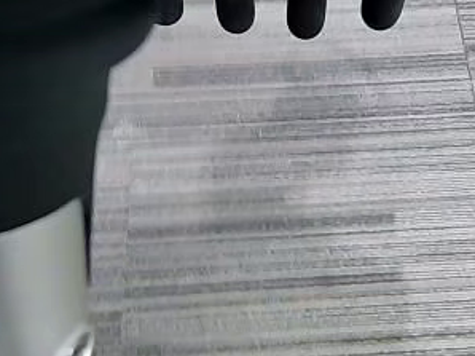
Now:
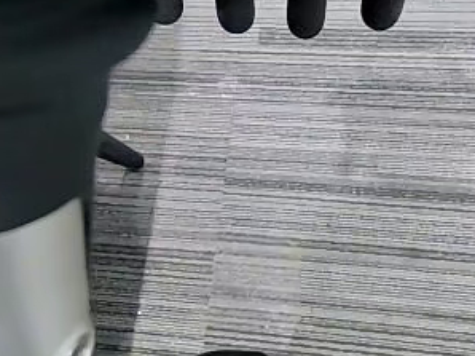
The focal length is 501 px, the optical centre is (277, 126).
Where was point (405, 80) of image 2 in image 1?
[303, 110]
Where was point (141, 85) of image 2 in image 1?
hidden
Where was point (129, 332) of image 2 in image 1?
out of view
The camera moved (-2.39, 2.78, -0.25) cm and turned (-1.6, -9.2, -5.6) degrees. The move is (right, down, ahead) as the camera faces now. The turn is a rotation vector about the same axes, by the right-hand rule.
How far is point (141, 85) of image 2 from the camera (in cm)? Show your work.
Match in image 1: hidden, so can't triangulate
Depth ≈ 68.1 cm
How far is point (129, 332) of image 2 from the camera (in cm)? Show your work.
Match in image 1: out of view, so can't triangulate
Depth ≈ 60.3 cm
